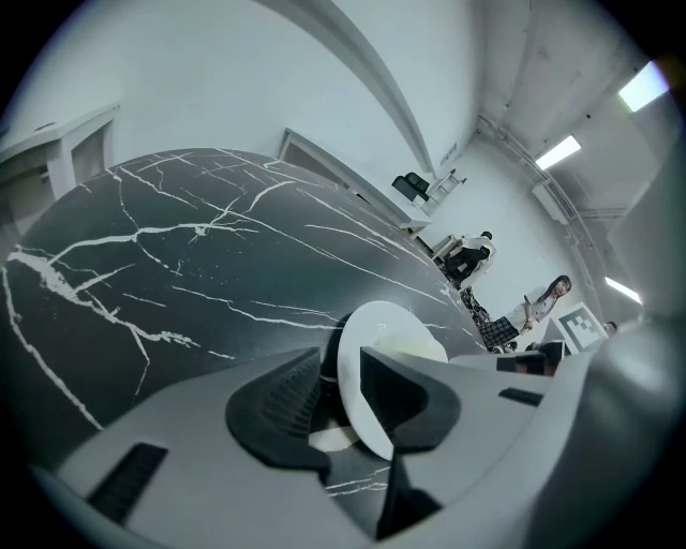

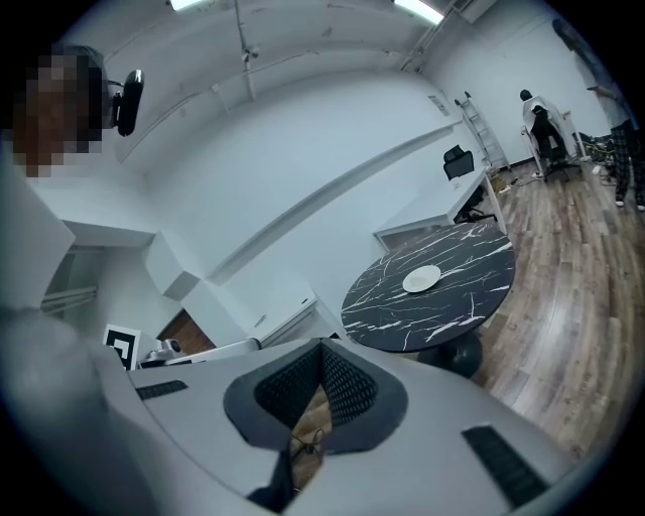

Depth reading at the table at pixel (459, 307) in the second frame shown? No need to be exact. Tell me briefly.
About 0.32 meters.
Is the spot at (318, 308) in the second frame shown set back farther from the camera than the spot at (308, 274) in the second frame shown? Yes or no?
no
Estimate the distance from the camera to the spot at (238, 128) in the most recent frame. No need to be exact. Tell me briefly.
About 1.29 meters.
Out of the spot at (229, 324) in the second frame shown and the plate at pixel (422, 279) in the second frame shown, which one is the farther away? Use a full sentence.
The more distant is the spot at (229, 324) in the second frame shown.
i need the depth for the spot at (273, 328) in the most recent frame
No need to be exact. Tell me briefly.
It's roughly 1.08 meters from the lens.
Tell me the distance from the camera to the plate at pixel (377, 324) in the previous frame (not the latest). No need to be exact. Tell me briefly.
It's 0.16 meters away.
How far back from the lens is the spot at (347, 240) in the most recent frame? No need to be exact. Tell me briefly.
It's 1.68 meters away.
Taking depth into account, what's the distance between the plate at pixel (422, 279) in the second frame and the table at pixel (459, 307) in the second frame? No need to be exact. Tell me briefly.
I'd say 0.21 meters.
